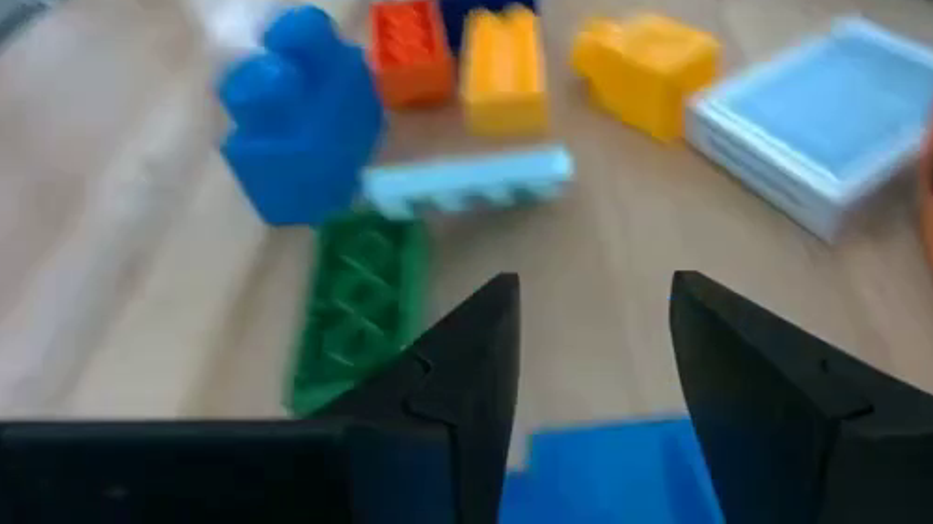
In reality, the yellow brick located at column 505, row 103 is 33 mm wide.
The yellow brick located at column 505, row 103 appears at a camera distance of 235 mm.
